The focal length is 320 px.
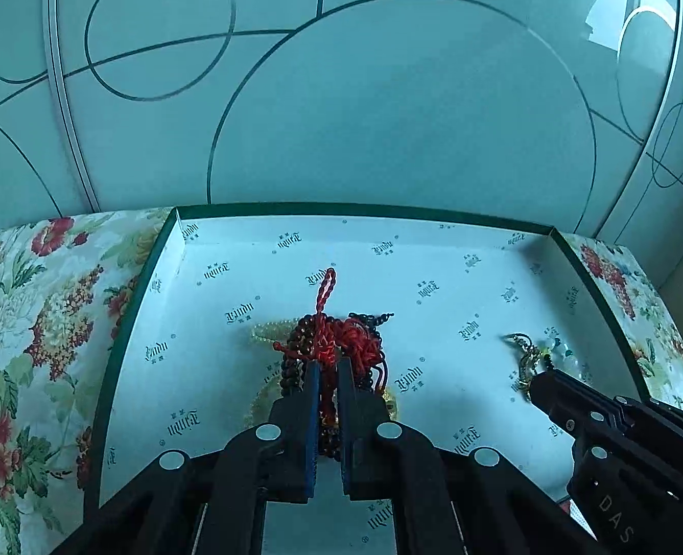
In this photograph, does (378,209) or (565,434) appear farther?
(378,209)

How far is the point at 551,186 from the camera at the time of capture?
0.325 metres

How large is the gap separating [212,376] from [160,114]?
245 mm

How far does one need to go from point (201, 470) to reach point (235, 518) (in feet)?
0.076

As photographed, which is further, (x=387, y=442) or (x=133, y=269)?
(x=133, y=269)

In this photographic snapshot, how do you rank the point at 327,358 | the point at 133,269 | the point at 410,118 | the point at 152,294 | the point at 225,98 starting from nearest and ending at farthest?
the point at 327,358 → the point at 152,294 → the point at 133,269 → the point at 225,98 → the point at 410,118

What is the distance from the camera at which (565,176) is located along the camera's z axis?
0.314 metres

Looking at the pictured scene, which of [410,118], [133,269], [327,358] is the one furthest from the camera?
[410,118]

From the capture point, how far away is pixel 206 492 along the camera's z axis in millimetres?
57

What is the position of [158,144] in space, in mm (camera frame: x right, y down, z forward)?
(-180, -135, 253)

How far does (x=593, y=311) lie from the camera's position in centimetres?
19.9

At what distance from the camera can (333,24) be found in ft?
0.645

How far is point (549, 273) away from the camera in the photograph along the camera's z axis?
0.251m

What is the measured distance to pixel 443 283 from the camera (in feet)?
0.742

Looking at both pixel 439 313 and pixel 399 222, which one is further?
pixel 399 222

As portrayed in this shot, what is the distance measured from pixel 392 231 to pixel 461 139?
0.460 feet

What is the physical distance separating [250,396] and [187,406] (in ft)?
0.116

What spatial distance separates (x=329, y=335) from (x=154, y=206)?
28.2cm

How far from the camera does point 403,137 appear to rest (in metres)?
0.279

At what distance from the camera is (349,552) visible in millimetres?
102

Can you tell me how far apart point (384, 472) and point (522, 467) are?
13.3 centimetres

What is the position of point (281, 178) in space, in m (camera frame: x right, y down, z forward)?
(-0.059, -0.101, 0.301)

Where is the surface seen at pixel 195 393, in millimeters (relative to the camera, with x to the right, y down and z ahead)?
(-78, 62, 147)
